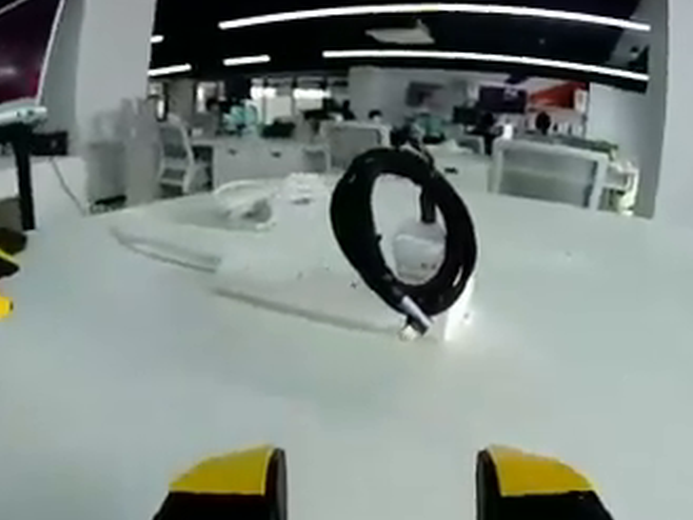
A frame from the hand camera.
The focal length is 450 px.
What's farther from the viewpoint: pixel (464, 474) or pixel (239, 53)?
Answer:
That would be pixel (239, 53).
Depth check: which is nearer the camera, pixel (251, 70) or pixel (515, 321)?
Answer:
Pixel (515, 321) is in front.
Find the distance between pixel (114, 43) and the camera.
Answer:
Somewhere near 390.7 centimetres.
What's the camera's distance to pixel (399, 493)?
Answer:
It's roughly 17.0 centimetres from the lens.
